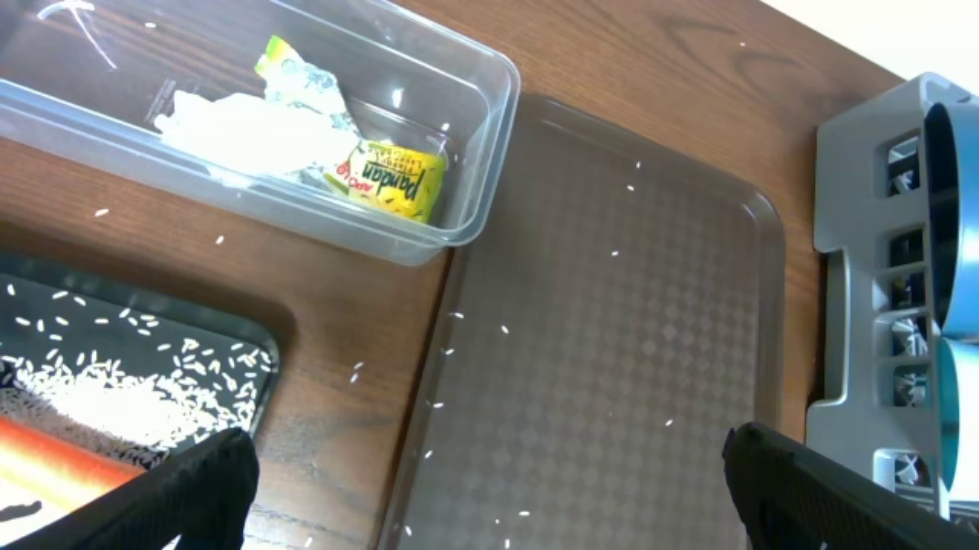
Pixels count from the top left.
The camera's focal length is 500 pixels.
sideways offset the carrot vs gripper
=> About 22 cm left, I think.
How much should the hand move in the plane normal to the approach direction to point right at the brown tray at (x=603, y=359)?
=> The gripper should go 9 cm right and 16 cm down.
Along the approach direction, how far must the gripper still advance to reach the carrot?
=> 11 cm forward.
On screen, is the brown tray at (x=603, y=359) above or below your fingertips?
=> The brown tray at (x=603, y=359) appears above the fingertips in the image.
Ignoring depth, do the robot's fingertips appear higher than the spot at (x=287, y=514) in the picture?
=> Yes.
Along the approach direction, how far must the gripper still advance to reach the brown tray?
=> Roughly 25 cm.
